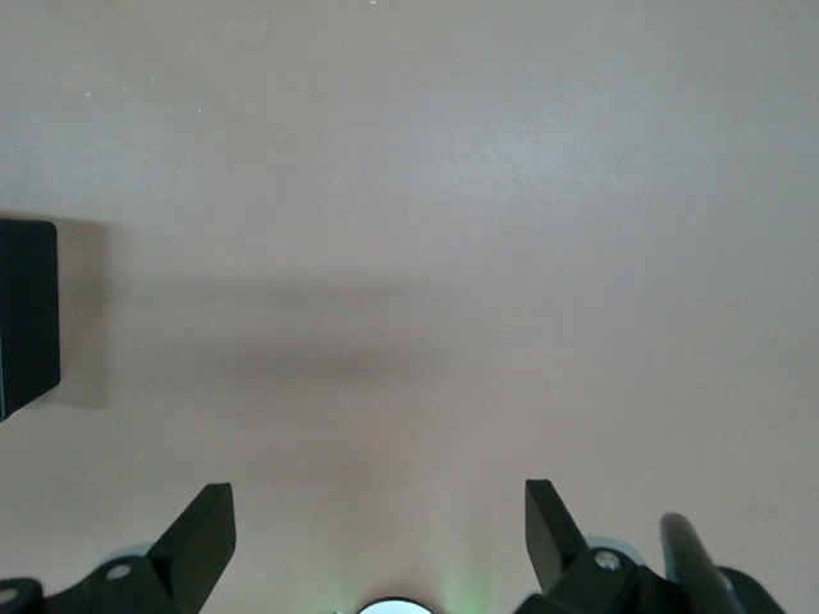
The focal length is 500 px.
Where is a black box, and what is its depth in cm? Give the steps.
Position in the image: (30, 291)
Opposite edges: (30, 221), (30, 401)
Size in pixels = 401 - 221 = 180 px
Real size ≈ 21.7 cm
Depth = focal length · real size / size in pixels = 500 · 21.7 / 180 = 60.3 cm
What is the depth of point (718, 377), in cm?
62.4
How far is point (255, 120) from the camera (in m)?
0.59
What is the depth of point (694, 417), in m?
0.64
